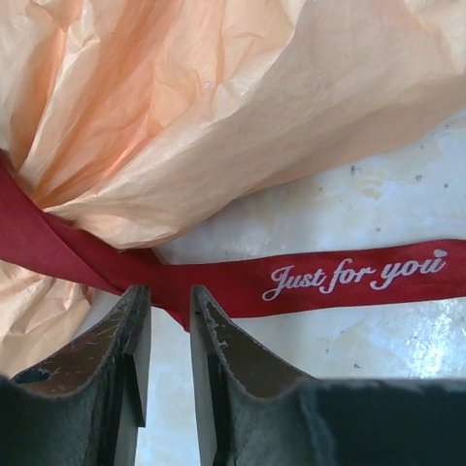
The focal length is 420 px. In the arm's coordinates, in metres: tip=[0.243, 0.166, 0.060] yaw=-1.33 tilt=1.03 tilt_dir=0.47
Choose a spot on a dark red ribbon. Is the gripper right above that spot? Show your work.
Dark red ribbon: at (349, 277)
Spot straight below the gripper: (206, 292)
Offset right in the picture ≈ 0.062 m
Offset up in the picture ≈ 0.008 m
Picture right, in the arm's axes = (cos(yaw), sin(yaw)) = (cos(-1.33), sin(-1.33)) = (0.238, -0.971)
Picture up, in the arm's axes = (-sin(yaw), cos(yaw)) = (0.971, 0.238)
Move = offset right * picture right + offset up * picture up = 0.062 * (0.238, -0.971) + 0.008 * (0.971, 0.238) = (0.023, -0.058) m
Target = tip + move = (0.243, 0.166) + (0.023, -0.058) = (0.266, 0.108) m
Length of the move = sqrt(0.023^2 + (-0.058)^2) = 0.062 m
Lined up (within 0.02 m)? 0.062 >= 0.02, so no
